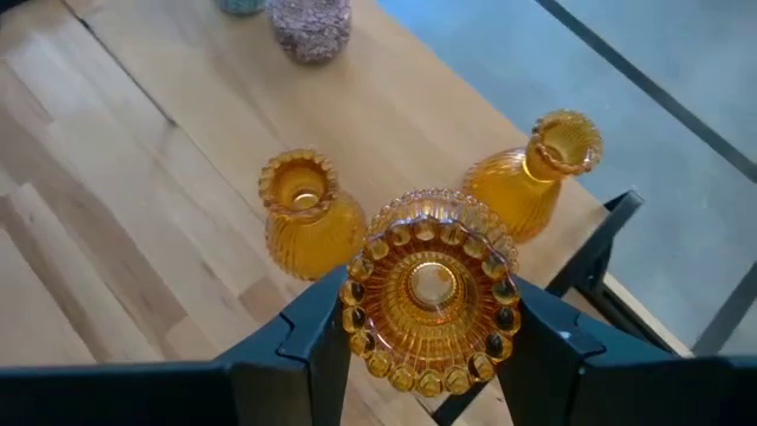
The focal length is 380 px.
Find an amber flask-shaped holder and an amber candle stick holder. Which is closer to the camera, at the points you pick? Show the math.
Amber flask-shaped holder: at (316, 218), depth ≈ 19.5 cm
Amber candle stick holder: at (429, 291), depth ≈ 8.5 cm
Depths: 8.5 < 19.5
Closer to the camera: amber candle stick holder
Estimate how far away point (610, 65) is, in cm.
156.7
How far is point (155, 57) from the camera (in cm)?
30.2
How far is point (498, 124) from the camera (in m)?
0.306
